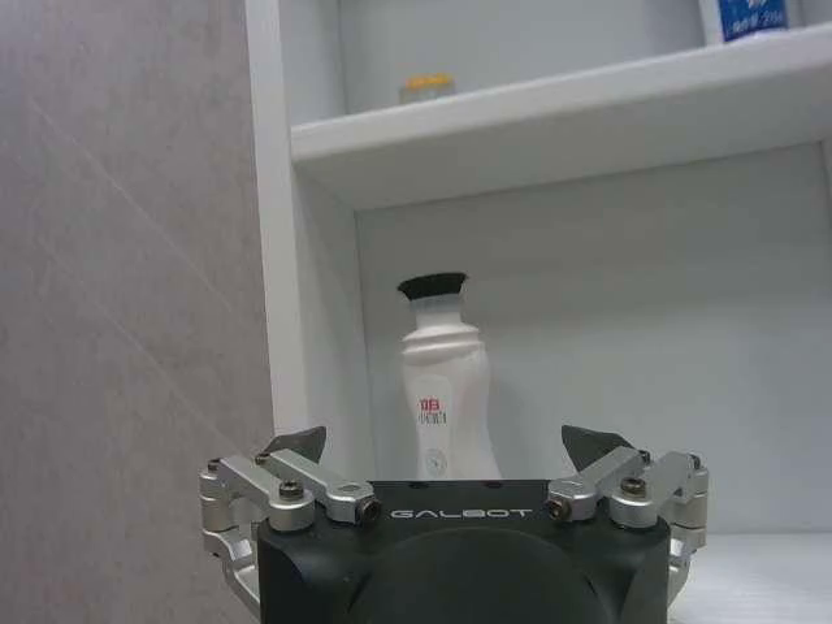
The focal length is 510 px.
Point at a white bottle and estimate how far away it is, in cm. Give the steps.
Location: (449, 384)
Edge pixels: (403, 383), (489, 373)
Apparent span = sqrt((489 - 403)^2 + (383 - 373)^2) = 87 px
True span ≈ 4.1 cm
Distance = focal length * true span / apparent span = 510 * 4.1 / 87 = 24.0 cm
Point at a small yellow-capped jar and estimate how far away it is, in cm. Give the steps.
Location: (425, 89)
Edge pixels: (399, 91), (453, 82)
Apparent span = sqrt((453 - 399)^2 + (91 - 82)^2) = 55 px
True span ≈ 3.1 cm
Distance = focal length * true span / apparent span = 510 * 3.1 / 55 = 28.7 cm
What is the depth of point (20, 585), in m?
0.376
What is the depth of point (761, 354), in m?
0.280
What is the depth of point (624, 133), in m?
0.244
